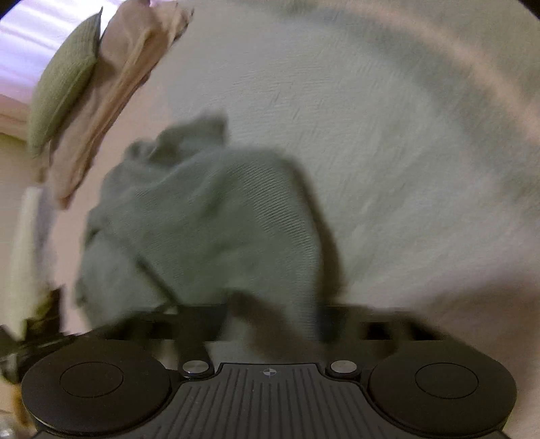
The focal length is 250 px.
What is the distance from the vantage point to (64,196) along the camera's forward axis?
669 mm

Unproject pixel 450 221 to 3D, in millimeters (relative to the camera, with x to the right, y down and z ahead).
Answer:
(92, -6, 108)

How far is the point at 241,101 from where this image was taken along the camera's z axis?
0.760ft

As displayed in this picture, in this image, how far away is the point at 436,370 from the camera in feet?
0.159

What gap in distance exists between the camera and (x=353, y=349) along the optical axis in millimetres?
65

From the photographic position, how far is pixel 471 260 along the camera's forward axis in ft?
0.318

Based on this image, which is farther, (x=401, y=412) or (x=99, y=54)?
(x=99, y=54)

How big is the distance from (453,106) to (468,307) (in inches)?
4.76

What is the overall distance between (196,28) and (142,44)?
14.3 centimetres

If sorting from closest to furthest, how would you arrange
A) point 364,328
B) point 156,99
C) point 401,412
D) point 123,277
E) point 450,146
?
point 401,412 → point 364,328 → point 450,146 → point 123,277 → point 156,99

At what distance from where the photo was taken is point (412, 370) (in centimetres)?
5.1

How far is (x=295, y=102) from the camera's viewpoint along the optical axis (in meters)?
0.190

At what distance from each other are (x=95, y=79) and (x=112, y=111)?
11.9cm

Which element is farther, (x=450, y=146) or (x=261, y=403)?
(x=450, y=146)

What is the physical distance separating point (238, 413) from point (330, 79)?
216mm

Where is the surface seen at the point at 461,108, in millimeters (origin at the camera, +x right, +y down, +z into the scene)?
(117, -78, 110)

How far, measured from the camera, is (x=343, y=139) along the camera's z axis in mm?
158

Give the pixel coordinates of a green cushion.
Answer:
[64, 84]
